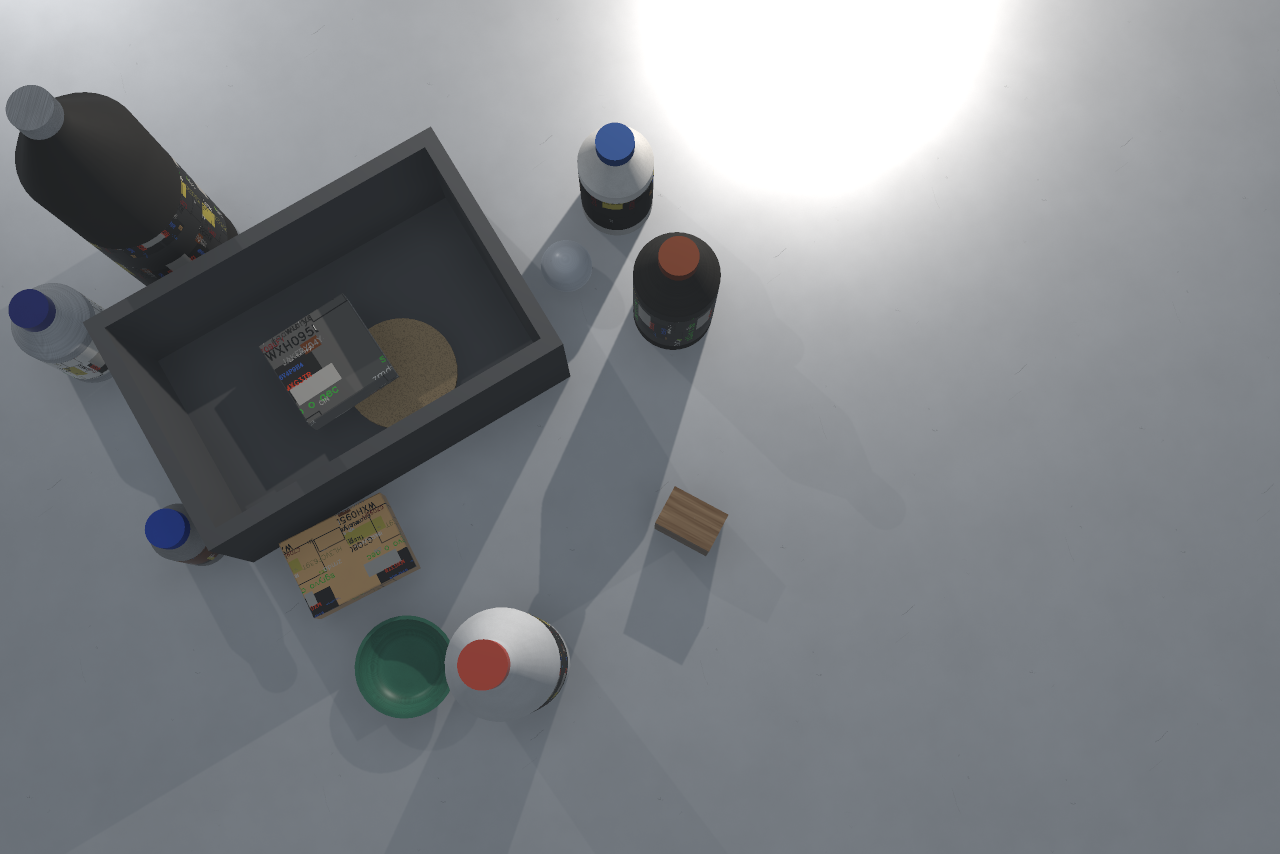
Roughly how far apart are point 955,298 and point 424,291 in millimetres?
447

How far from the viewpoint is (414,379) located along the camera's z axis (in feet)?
3.741

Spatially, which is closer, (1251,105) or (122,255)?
(122,255)

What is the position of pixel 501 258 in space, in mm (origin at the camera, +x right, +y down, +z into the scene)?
(-105, -127, 1041)

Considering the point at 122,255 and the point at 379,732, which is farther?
the point at 379,732

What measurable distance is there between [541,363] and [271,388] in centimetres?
25.0

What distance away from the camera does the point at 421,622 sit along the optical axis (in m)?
1.094

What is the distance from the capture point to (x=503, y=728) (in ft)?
3.610

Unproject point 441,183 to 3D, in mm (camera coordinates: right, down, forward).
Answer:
(-161, -197, 1114)

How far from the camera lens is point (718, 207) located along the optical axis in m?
1.173

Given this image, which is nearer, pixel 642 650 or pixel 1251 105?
pixel 642 650

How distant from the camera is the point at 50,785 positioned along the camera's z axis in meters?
1.092

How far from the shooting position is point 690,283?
3.347ft

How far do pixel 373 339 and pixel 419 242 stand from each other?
10.2 cm

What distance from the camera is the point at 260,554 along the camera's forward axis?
110.9 centimetres

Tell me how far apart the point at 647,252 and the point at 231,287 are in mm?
335

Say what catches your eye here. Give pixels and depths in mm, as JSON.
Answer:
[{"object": "block", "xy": [690, 521], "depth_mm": 1080}]

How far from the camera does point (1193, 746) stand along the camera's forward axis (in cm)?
110.0
